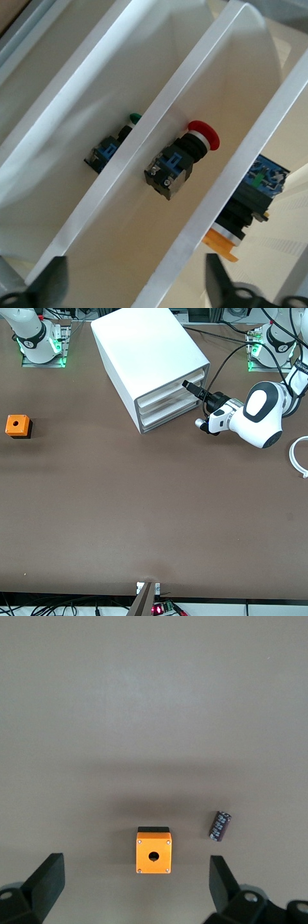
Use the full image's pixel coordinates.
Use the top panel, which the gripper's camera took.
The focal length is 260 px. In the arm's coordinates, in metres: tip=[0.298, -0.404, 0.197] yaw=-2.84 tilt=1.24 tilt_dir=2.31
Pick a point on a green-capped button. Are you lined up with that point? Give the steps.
Green-capped button: pixel (110, 144)
Going straight down, the gripper lands at: (24, 165)
Gap right in the image ≈ 0.073 m
Gap up in the image ≈ -0.059 m (measured parallel to the ground, though from here the point appears above the landing spot)
Image right, in the arm's axes = (cos(yaw), sin(yaw)) = (cos(-2.84), sin(-2.84)) = (-0.955, -0.297)
Image up, in the arm's axes = (-sin(yaw), cos(yaw)) = (0.297, -0.955)
Move = gap right × image right + gap up × image up = 0.073 × (-0.955, -0.297) + (-0.059) × (0.297, -0.955) = (-0.087, 0.035) m
Target = tip + move = (0.298, -0.404) + (-0.087, 0.035) = (0.211, -0.369) m
Length of the move = √((-0.087)² + 0.035²) = 0.094 m
Lined up (within 0.02 m)? 0.094 ≥ 0.02, so no
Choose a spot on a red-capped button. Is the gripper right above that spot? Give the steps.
Red-capped button: pixel (180, 161)
Going straight down, the gripper lands at: (24, 165)
Gap right in the image ≈ 0.092 m
Gap up in the image ≈ -0.038 m
Image right, in the arm's axes = (cos(yaw), sin(yaw)) = (cos(-2.84), sin(-2.84)) = (-0.955, -0.297)
Image up, in the arm's axes = (-sin(yaw), cos(yaw)) = (0.297, -0.955)
Move = gap right × image right + gap up × image up = 0.092 × (-0.955, -0.297) + (-0.038) × (0.297, -0.955) = (-0.099, 0.009) m
Target = tip + move = (0.298, -0.404) + (-0.099, 0.009) = (0.199, -0.395) m
Length of the move = √((-0.099)² + 0.009²) = 0.099 m
Lined up (within 0.02 m)? 0.099 ≥ 0.02, so no
